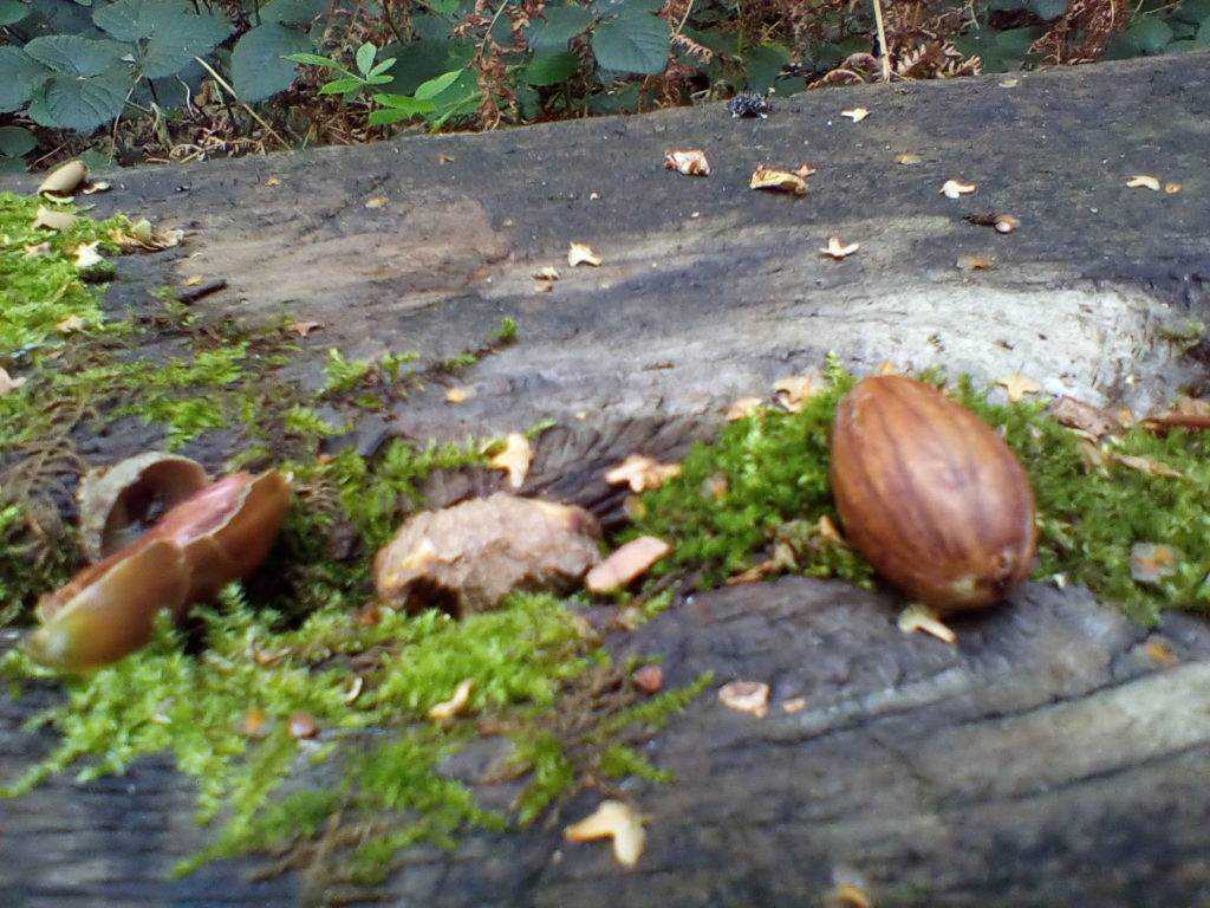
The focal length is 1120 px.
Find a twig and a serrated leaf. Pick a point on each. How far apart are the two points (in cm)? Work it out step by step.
Twig: pixel (242, 104), depth ≈ 59.3 cm
Serrated leaf: pixel (76, 53), depth ≈ 45.2 cm
Offset in the image plane ≈ 3.2 cm
Depth offset = 59.3 - 45.2 = 14.1 cm
Straight-line distance = √(offset in the image plane² + depth offset²) = √(3.2² + 14.1²) = 14.5 cm
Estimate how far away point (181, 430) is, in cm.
25.6
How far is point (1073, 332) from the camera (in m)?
0.284
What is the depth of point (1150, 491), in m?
0.240
